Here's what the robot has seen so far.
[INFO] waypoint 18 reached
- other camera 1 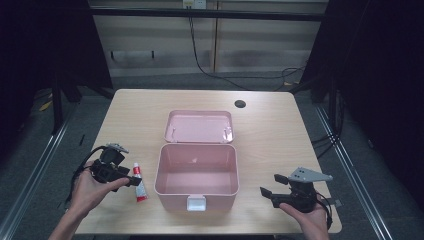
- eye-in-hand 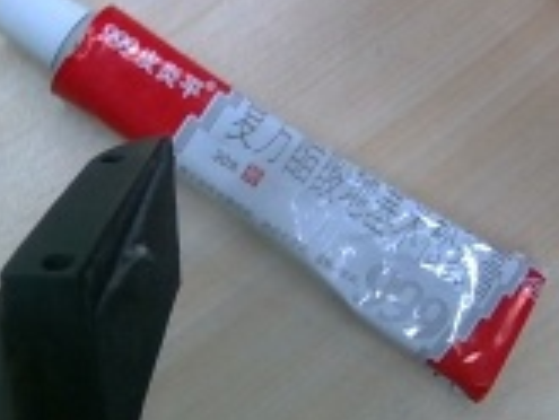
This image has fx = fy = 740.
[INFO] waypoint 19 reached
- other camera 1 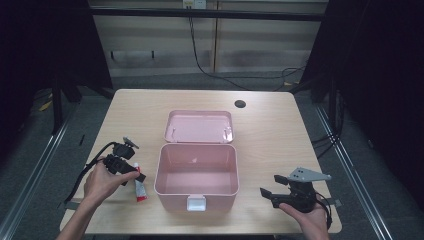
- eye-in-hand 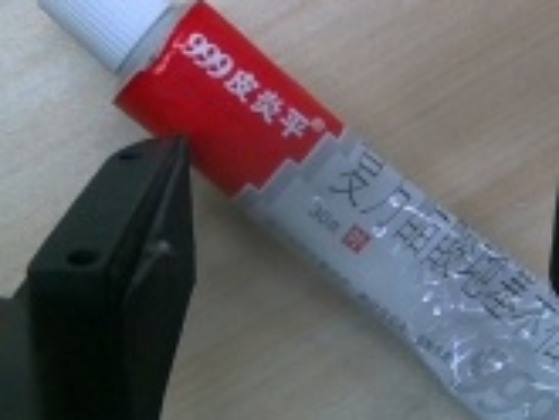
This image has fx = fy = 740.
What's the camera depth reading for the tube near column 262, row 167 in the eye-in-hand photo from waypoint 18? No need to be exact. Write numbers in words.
fifteen centimetres
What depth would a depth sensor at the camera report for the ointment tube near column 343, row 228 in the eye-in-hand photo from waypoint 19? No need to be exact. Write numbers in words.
twelve centimetres
